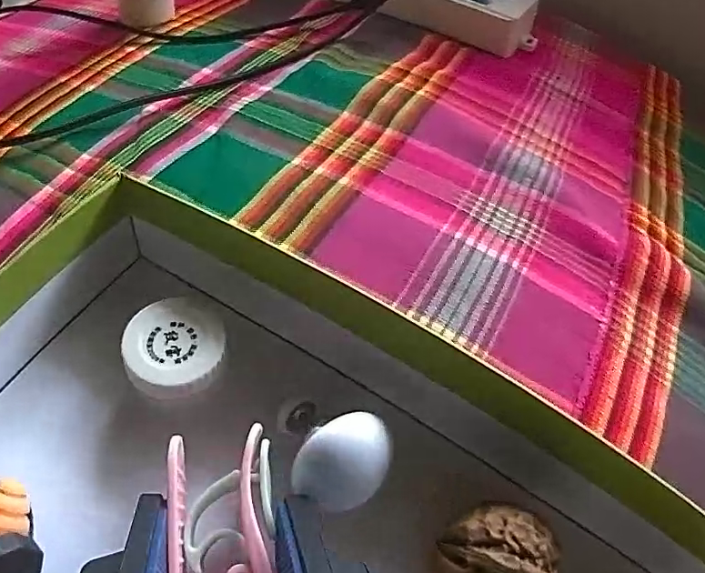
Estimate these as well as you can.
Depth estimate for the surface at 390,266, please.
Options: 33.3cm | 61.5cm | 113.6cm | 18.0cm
18.0cm
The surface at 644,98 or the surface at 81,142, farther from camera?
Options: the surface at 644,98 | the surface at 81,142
the surface at 644,98
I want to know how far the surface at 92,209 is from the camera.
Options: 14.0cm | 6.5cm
14.0cm
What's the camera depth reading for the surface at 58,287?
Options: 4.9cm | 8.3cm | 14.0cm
14.0cm
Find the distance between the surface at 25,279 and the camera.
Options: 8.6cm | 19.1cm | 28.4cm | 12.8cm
12.8cm
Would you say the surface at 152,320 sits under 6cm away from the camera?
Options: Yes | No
No
